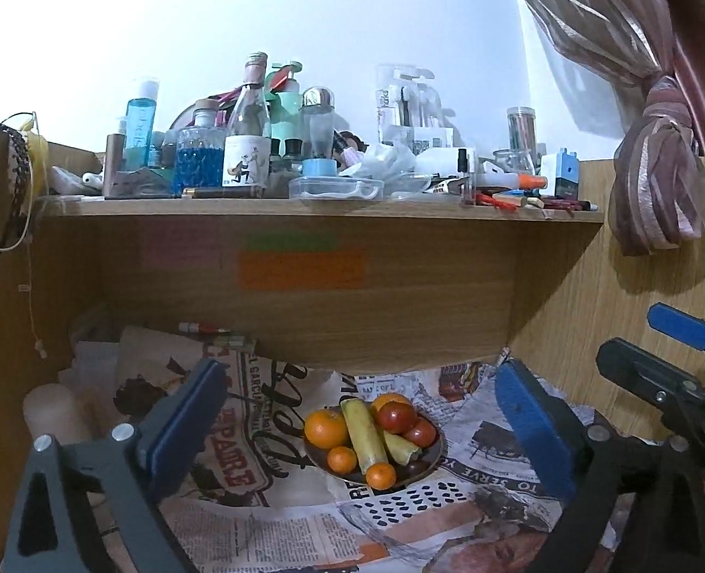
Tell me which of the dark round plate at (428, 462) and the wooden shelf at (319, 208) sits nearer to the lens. In the depth comparison of the dark round plate at (428, 462) and the wooden shelf at (319, 208), the closer one is the wooden shelf.
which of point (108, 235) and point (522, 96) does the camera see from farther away Between point (108, 235) and point (522, 96), the greater distance from the camera belongs to point (522, 96).
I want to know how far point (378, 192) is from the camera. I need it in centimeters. Looking through the camera, point (378, 192) is about 31.5 centimetres away.
